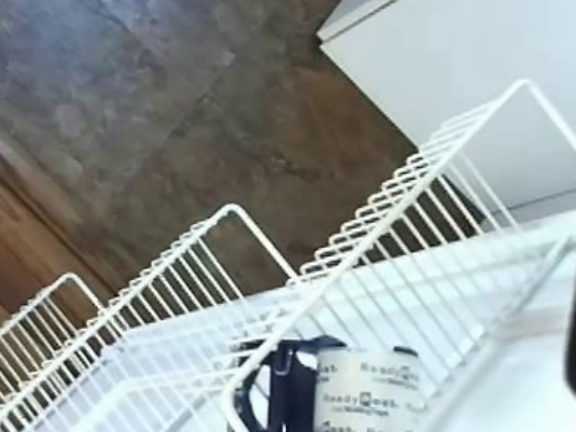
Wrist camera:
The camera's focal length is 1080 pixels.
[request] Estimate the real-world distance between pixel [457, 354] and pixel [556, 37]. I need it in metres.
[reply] The estimated distance from pixel [556, 37] to pixel [457, 354] is 0.800 m.
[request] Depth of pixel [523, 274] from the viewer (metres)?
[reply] Pixel [523, 274] lies at roughly 0.674 m from the camera.
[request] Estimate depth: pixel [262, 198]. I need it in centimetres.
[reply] The camera sees pixel [262, 198] at a depth of 150.1 cm.
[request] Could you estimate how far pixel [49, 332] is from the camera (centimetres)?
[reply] The distance between the lens and pixel [49, 332] is 128.1 cm.
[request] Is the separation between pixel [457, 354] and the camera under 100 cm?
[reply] Yes
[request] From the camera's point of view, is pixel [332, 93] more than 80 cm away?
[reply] Yes
